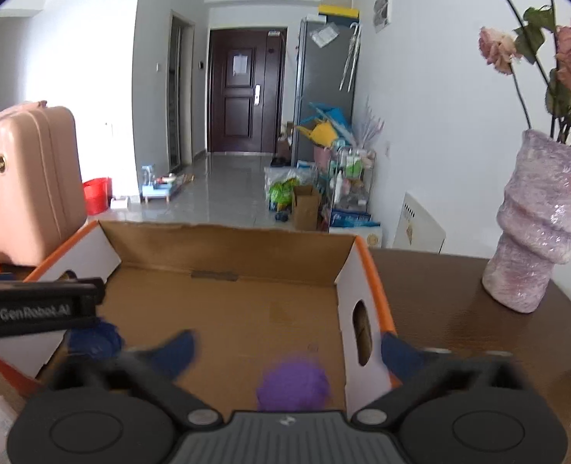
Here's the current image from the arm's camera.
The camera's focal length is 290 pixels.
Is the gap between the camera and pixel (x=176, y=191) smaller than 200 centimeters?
No
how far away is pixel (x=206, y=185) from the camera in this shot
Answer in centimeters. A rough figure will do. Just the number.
304
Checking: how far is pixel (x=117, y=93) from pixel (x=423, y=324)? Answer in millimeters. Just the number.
2758
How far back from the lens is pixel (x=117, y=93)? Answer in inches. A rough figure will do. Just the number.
80
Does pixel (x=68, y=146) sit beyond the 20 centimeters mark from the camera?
Yes
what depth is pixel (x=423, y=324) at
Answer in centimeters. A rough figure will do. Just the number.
28
